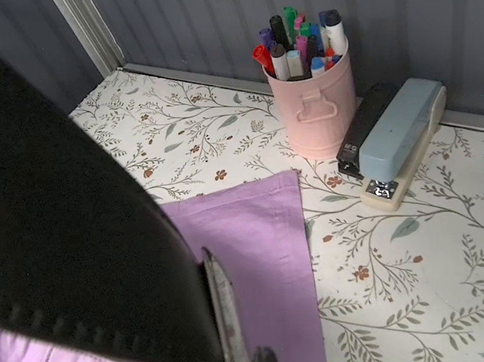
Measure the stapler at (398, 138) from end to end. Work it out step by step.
Physical size ≈ 14.1 cm
Endpoints: (366, 204), (428, 80)
Apparent size = sqrt((428 - 366)^2 + (204 - 80)^2) = 139 px
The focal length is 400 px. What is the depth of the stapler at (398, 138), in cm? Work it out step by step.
Distance = focal length * physical size / apparent size = 400 * 14.1 / 139 = 40.6 cm
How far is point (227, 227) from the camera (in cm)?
44.3
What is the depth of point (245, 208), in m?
0.445
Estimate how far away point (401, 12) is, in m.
0.431
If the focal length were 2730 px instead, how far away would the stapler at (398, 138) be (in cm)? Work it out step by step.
Distance = focal length * physical size / apparent size = 2730 * 14.1 / 139 = 276.9 cm
